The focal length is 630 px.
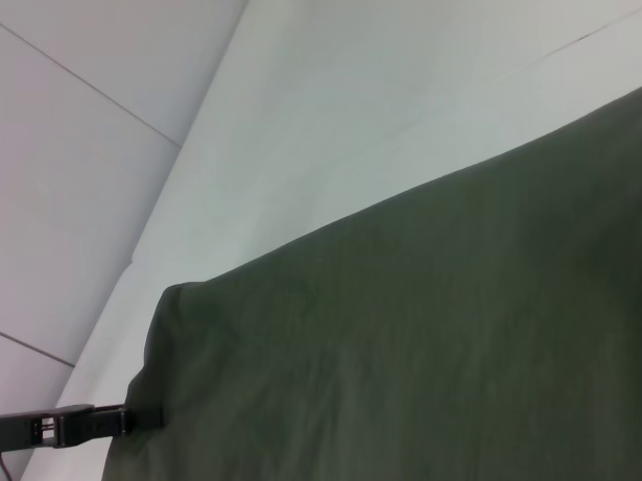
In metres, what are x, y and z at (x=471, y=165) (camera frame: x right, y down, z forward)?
(0.094, -0.047, 0.397)

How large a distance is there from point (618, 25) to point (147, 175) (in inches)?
30.67

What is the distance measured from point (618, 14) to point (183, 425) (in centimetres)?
41.5

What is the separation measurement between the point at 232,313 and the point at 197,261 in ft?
0.57

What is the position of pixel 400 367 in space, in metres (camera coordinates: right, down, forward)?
(0.044, 0.071, 0.351)

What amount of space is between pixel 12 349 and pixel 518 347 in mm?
740

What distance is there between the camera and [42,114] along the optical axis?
3.030 ft

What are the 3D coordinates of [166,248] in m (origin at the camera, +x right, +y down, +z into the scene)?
(-0.199, 0.011, 0.815)

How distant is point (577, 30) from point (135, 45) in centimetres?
81.1

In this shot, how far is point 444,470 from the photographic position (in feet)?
0.96

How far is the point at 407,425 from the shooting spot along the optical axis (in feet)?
1.06

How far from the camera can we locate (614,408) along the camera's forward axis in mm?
245

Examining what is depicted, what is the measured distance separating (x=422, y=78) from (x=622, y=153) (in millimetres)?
230

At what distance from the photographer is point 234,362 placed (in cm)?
49.9

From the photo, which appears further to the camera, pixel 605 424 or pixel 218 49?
pixel 218 49

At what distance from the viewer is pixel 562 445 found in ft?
0.83

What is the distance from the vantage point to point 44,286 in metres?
0.88

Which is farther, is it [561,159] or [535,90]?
[535,90]

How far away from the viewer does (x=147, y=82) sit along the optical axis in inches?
40.67

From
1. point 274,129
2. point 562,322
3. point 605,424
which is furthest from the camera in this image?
point 274,129

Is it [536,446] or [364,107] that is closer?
[536,446]

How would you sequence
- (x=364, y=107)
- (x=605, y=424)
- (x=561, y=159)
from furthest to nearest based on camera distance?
1. (x=364, y=107)
2. (x=561, y=159)
3. (x=605, y=424)

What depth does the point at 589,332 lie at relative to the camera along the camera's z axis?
270mm
